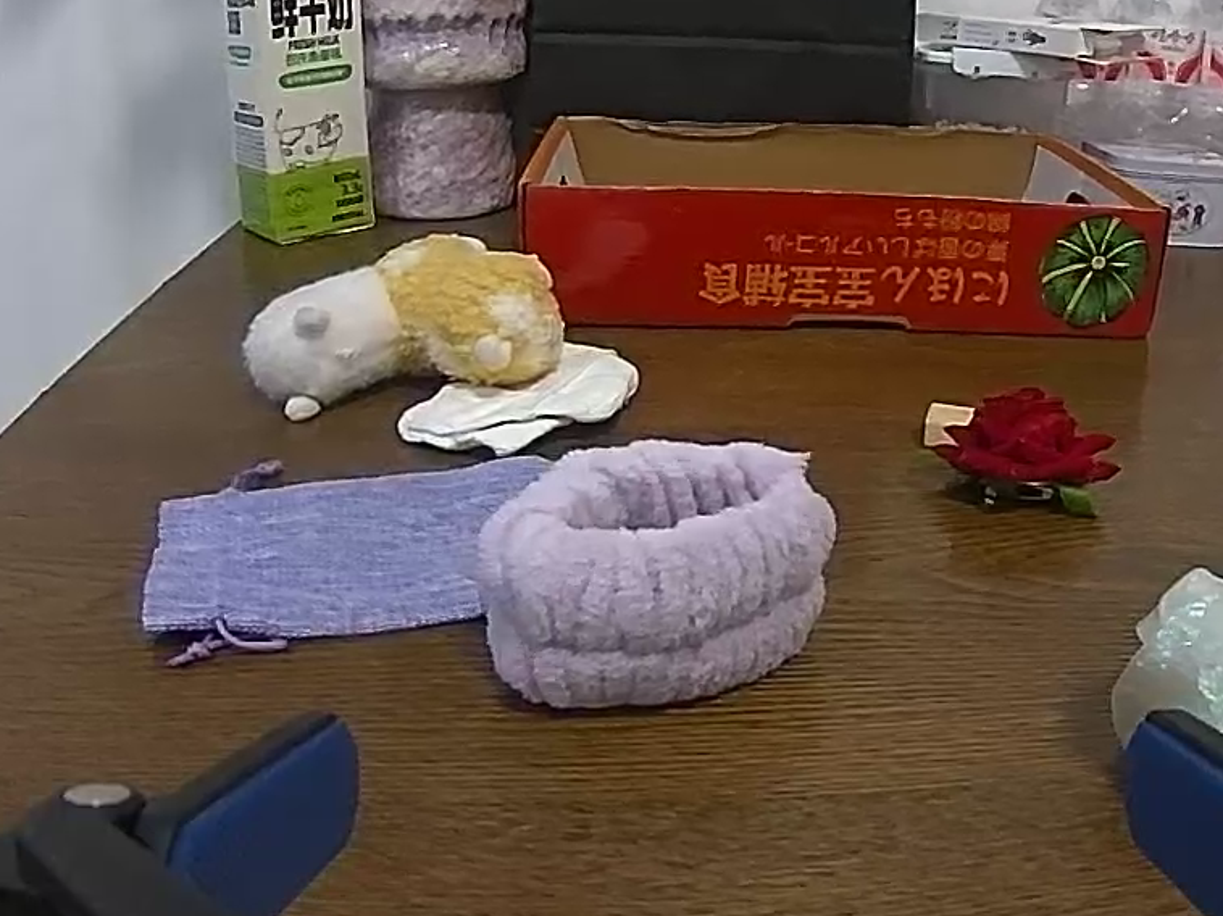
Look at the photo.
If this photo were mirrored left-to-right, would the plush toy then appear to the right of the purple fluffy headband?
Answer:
yes
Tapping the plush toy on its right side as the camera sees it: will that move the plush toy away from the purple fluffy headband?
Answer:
yes
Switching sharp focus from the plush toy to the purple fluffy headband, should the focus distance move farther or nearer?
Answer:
nearer
